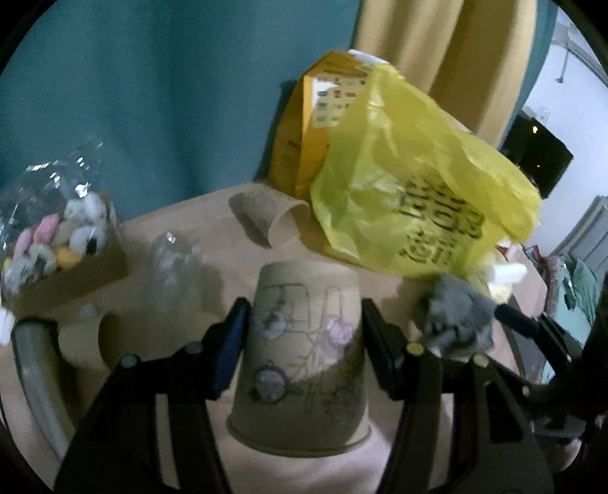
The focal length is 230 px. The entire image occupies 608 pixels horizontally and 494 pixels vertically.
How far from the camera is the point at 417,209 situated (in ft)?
0.958

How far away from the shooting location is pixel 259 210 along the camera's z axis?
0.986ft

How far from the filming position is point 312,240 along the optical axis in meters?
0.347

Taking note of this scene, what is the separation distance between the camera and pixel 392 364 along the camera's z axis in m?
0.070

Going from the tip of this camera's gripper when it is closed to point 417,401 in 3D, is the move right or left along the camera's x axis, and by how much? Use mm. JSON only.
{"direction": "right", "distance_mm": 33}

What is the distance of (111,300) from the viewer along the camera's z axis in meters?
0.227

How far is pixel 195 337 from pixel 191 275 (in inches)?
2.82

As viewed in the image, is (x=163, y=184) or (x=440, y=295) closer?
(x=440, y=295)

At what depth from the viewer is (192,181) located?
0.353 meters

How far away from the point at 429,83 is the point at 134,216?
2.272 feet

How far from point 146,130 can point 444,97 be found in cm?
64.7

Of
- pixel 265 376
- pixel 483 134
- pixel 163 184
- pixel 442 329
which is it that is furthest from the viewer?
pixel 483 134

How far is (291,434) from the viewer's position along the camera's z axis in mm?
67

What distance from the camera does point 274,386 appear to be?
0.252 feet

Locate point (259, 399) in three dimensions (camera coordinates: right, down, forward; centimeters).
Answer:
(-1.7, 6.0, 7.6)

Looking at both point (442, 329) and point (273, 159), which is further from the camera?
point (273, 159)

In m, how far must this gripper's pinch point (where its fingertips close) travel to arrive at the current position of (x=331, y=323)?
0.042

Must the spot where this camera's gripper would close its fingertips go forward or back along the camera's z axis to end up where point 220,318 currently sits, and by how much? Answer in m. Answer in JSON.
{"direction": "forward", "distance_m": 0.122}

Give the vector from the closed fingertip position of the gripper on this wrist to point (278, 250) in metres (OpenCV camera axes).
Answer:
(-0.035, -0.029, 0.199)

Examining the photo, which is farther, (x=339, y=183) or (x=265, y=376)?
(x=339, y=183)

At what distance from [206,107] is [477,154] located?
353mm

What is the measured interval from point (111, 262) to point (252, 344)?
0.846 ft

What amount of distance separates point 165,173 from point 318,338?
364 mm

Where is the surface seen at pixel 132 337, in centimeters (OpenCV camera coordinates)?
(-20.5, 10.9, 20.9)

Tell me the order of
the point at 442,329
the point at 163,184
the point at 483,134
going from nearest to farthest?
the point at 442,329
the point at 163,184
the point at 483,134

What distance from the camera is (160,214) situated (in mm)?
336

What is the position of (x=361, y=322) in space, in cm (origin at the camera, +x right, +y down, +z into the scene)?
(2.7, 3.6, 10.3)
